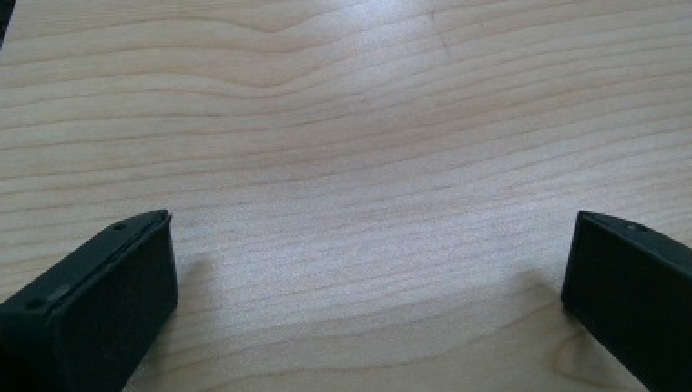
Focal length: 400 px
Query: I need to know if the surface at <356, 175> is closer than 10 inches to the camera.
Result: yes
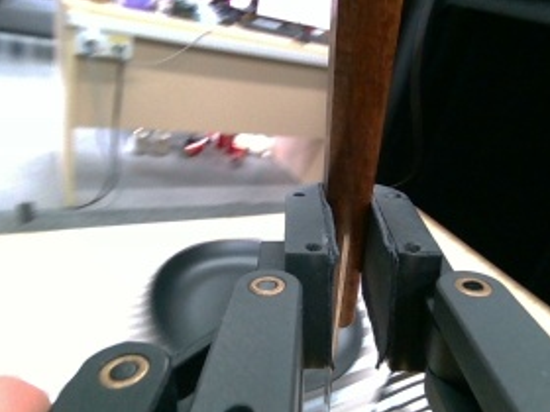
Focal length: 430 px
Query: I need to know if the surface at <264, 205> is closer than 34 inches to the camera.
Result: no
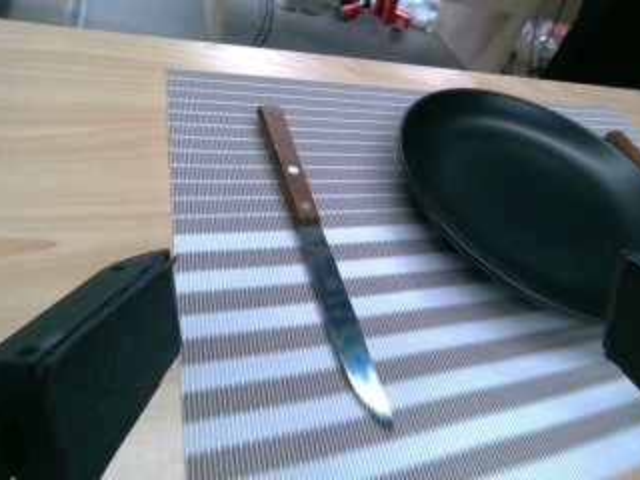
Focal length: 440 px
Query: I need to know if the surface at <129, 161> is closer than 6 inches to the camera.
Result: no
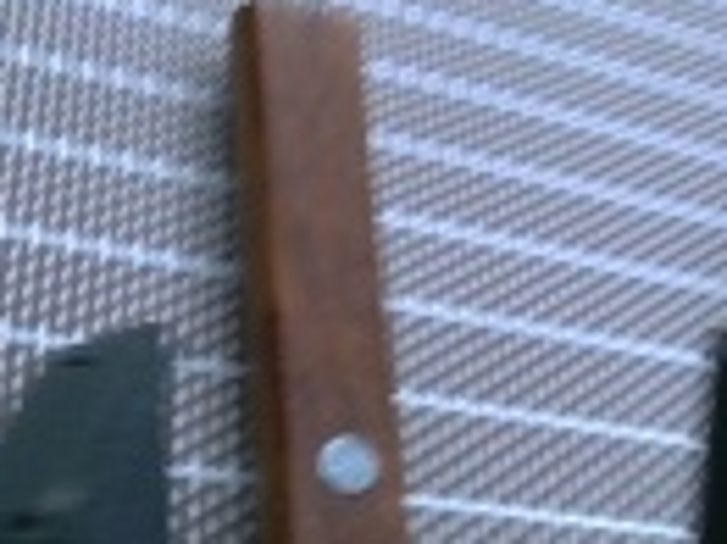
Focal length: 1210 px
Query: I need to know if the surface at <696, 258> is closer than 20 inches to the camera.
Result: yes
